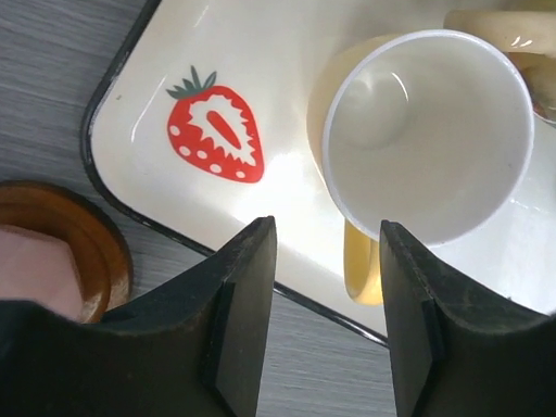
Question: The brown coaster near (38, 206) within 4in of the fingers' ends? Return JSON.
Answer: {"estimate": false}

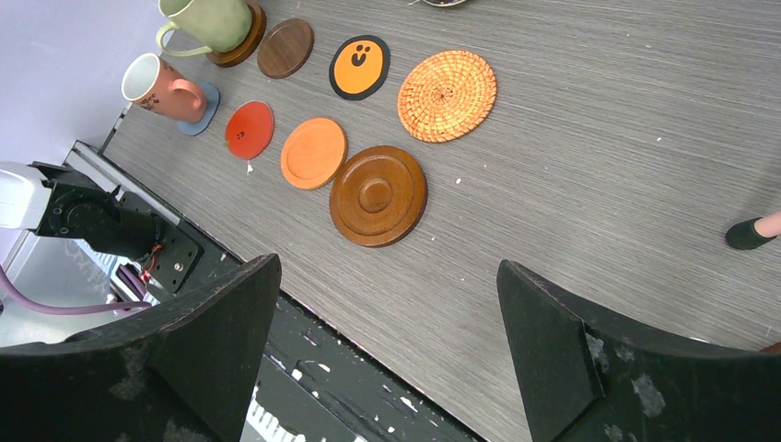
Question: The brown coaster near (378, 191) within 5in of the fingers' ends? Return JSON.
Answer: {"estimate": false}

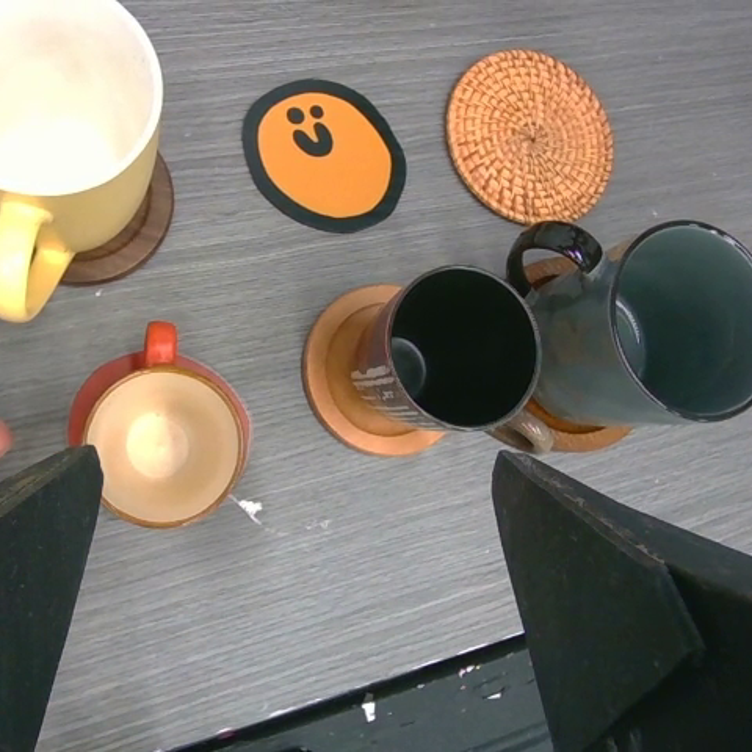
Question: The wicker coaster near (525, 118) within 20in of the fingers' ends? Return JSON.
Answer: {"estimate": true}

